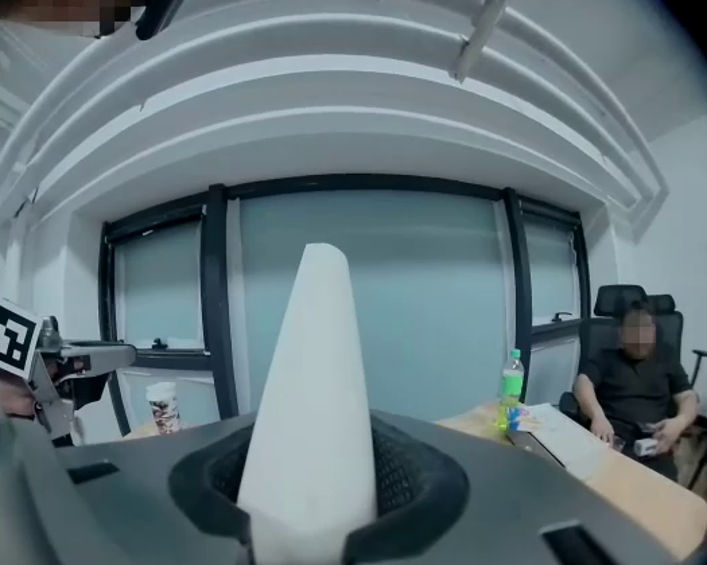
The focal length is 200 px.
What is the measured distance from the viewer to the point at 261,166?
806 mm

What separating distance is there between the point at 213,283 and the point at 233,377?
0.481 meters

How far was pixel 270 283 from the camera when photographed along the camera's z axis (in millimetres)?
940

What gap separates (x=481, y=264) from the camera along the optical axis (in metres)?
1.089

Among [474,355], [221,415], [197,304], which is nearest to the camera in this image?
[221,415]

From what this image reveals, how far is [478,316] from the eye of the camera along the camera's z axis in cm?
105.2

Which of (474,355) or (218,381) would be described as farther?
(474,355)

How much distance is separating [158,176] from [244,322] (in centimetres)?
82.4

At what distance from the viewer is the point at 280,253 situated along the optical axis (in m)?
0.963

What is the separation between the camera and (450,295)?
1043mm

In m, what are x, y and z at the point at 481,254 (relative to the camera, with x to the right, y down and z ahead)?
(0.733, -0.170, 1.096)

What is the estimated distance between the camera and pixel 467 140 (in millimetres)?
762

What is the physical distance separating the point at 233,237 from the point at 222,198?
0.679 ft

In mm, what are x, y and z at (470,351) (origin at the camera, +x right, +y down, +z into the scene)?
(659, 365, 1024)

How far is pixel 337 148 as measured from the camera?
77.9 cm

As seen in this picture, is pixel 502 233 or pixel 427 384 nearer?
pixel 427 384

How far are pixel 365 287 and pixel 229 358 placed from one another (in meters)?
0.756
